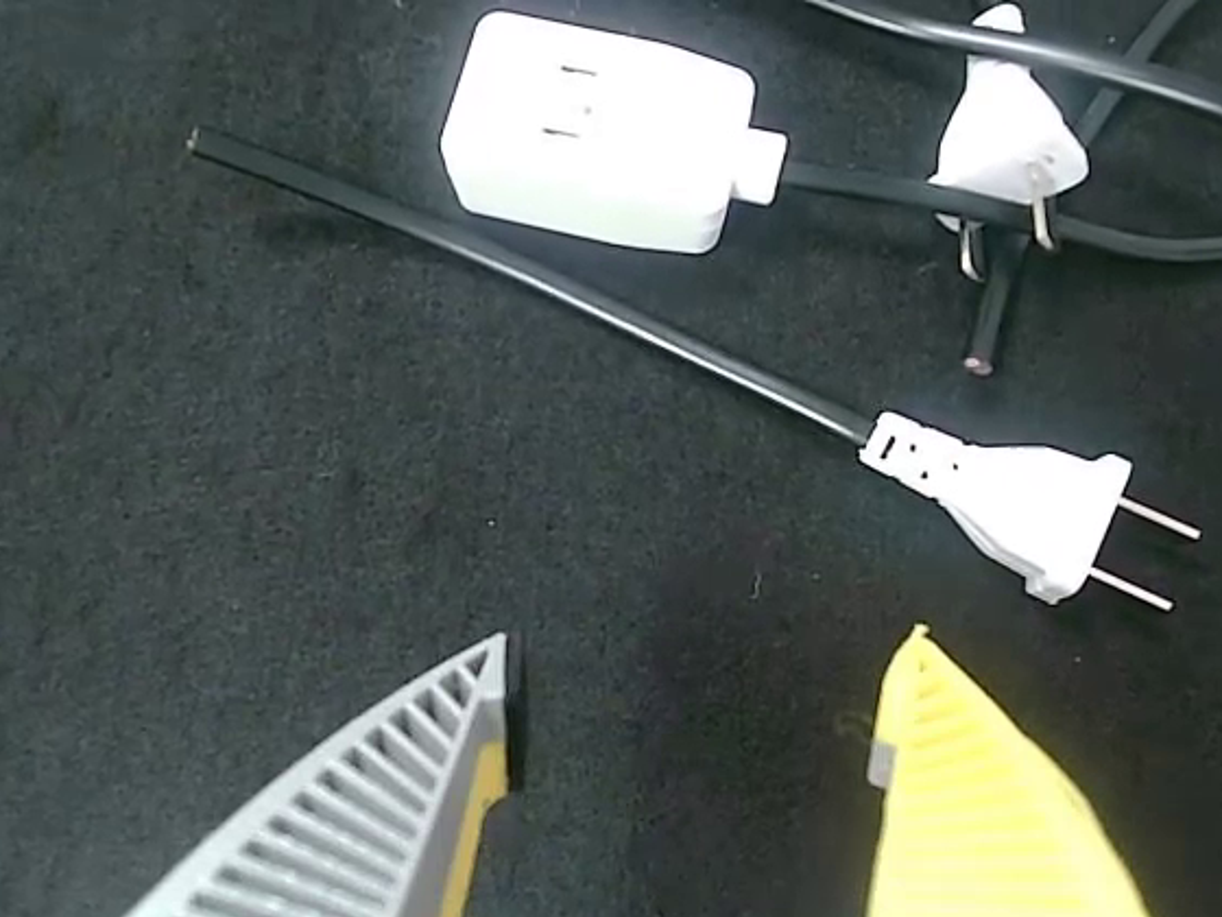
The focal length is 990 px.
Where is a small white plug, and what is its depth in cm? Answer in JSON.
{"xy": [1035, 507], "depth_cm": 15.6}
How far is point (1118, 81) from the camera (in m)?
0.165
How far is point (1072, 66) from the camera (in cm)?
16.8
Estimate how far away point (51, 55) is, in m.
0.197
